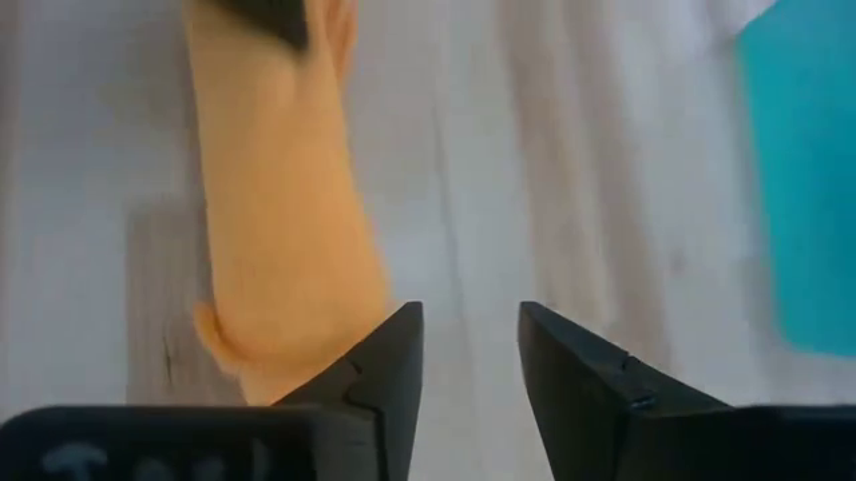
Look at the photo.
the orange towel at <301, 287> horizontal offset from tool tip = Left: 5.4 centimetres
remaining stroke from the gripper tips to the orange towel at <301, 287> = 3.8 centimetres
